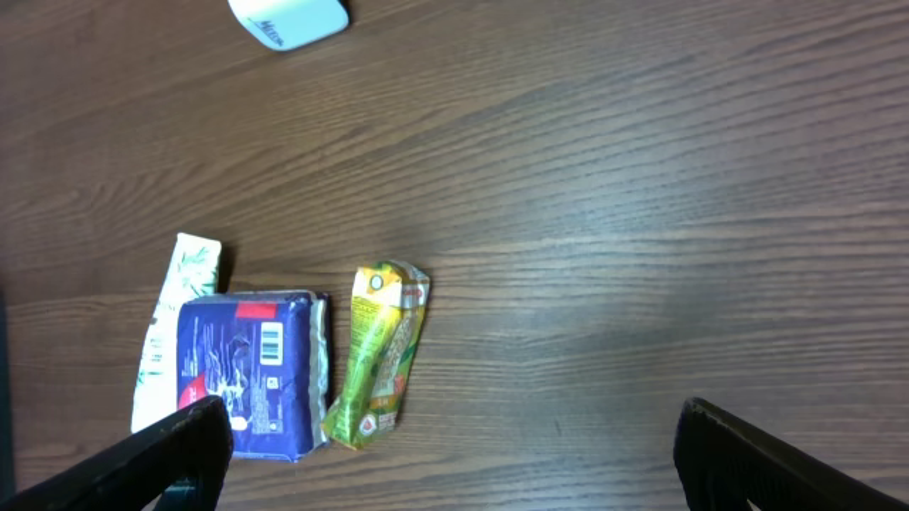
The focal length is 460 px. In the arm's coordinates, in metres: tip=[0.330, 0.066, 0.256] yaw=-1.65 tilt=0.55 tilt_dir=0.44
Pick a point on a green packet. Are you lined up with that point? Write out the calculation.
Green packet: pixel (389, 284)
Where the gripper would land: (556, 315)
Offset right in the picture: about -0.112 m
Offset up in the picture: about 0.024 m
Picture right, in the arm's axes = (cos(yaw), sin(yaw)) = (cos(-1.65), sin(-1.65)) = (-0.079, -0.997)
Picture up, in the arm's axes = (-sin(yaw), cos(yaw)) = (0.997, -0.079)
Move = offset right * picture right + offset up * picture up = -0.112 * (-0.079, -0.997) + 0.024 * (0.997, -0.079) = (0.033, 0.110) m
Goal = tip + move = (0.330, 0.066) + (0.033, 0.110) = (0.363, 0.176) m
Distance to move = sqrt(0.033^2 + 0.110^2) = 0.115 m
Lined up (within 0.02 m)? 0.115 >= 0.02, so no
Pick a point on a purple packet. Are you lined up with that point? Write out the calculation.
Purple packet: pixel (250, 334)
Where the gripper would land: (556, 315)
Offset right in the picture: about -0.236 m
Offset up in the picture: about -0.017 m
Picture right, in the arm's axes = (cos(yaw), sin(yaw)) = (cos(-1.65), sin(-1.65)) = (-0.079, -0.997)
Picture up, in the arm's axes = (-sin(yaw), cos(yaw)) = (0.997, -0.079)
Move = offset right * picture right + offset up * picture up = -0.236 * (-0.079, -0.997) + (-0.017) * (0.997, -0.079) = (0.002, 0.237) m
Goal = tip + move = (0.330, 0.066) + (0.002, 0.237) = (0.332, 0.303) m
Distance to move = sqrt(0.002^2 + 0.237^2) = 0.237 m
Lined up (within 0.02 m)? 0.237 >= 0.02, so no
